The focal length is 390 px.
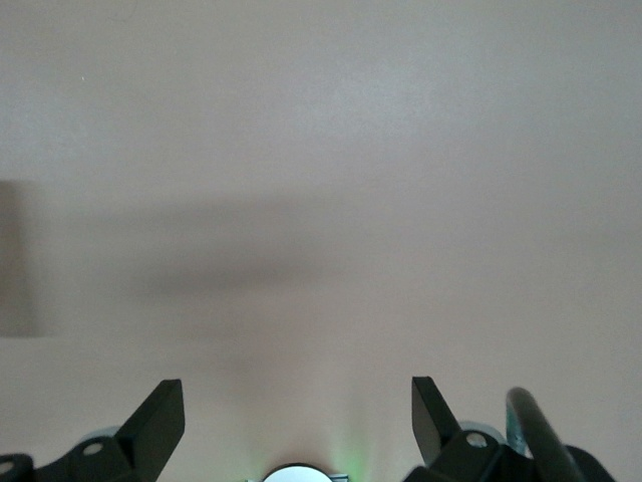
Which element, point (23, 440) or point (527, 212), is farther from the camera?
point (23, 440)

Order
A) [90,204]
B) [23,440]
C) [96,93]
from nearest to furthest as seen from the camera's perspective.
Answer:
[96,93] < [90,204] < [23,440]

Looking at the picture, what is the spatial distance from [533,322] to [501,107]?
1.152 ft

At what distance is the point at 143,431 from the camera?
117 mm

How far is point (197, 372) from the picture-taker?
0.653m

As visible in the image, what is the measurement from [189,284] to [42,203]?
247mm

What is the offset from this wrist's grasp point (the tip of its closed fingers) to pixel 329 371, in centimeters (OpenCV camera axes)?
(2.1, 15.8, 49.3)

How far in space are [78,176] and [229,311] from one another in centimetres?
30.2

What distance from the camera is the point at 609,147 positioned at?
0.574 m

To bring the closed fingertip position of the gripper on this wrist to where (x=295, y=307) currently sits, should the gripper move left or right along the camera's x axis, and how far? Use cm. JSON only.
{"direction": "left", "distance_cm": 3.5}

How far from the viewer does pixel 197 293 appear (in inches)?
24.35

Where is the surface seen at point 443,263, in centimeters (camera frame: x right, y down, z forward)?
(19.0, 3.3, 61.4)

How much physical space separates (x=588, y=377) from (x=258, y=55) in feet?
2.464

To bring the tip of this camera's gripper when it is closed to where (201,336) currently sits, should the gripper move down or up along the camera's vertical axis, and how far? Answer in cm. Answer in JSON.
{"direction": "down", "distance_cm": 9.5}

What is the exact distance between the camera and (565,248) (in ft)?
2.006

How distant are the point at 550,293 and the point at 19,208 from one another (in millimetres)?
841

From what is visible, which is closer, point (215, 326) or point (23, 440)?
point (215, 326)

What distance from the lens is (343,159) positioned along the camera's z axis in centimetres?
57.2

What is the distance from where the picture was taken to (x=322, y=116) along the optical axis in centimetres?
55.7

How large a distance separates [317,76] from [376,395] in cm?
52.3

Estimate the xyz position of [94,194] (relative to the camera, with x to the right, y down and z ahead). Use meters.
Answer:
(-0.342, -0.072, 0.576)

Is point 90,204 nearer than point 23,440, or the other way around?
point 90,204

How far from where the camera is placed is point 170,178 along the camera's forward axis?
573 millimetres

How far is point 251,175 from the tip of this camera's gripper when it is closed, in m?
0.451

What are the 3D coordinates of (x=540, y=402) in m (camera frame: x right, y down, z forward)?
(0.382, 0.281, 0.679)

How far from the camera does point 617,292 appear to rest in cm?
63.1

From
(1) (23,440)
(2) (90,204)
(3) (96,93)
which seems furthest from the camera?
(1) (23,440)
